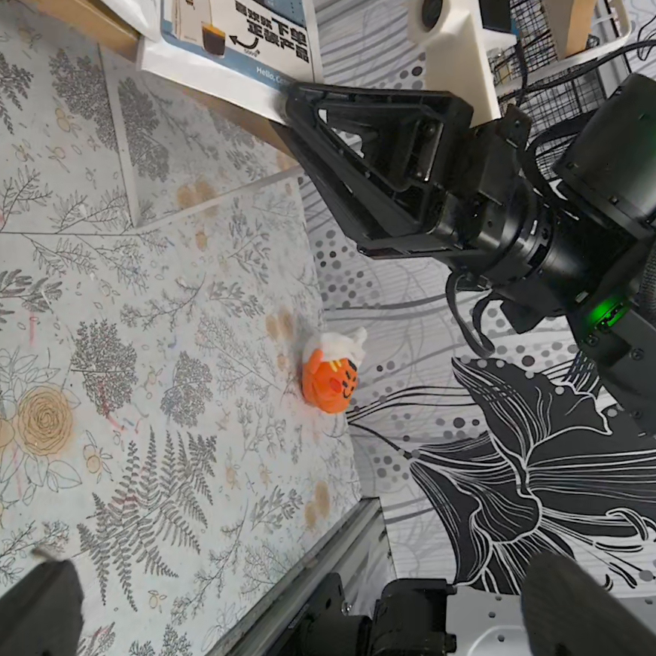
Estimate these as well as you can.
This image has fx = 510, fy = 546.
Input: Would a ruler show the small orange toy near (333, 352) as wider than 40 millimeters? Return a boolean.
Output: true
